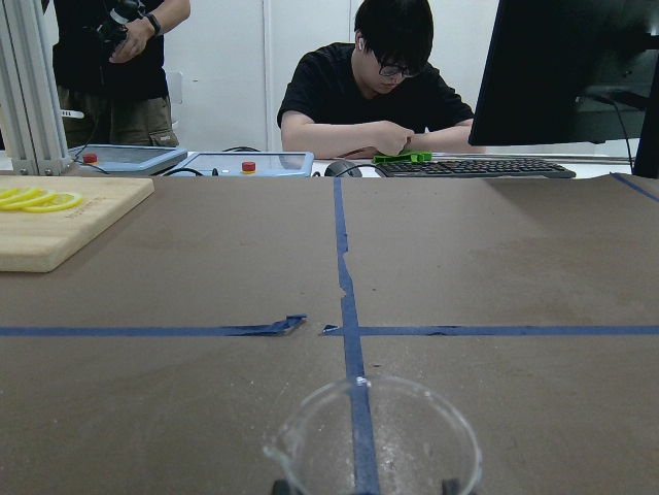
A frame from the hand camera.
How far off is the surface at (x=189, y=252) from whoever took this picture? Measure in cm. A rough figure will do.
roughly 43 centimetres
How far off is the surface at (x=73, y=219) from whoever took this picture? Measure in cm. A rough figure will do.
roughly 45 centimetres
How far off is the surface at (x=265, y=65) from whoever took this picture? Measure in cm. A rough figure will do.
roughly 240 centimetres
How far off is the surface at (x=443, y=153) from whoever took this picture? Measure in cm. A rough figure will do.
roughly 129 centimetres
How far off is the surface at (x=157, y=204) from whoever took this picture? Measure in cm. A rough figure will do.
roughly 55 centimetres
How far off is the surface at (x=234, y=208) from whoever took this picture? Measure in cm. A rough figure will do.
roughly 54 centimetres
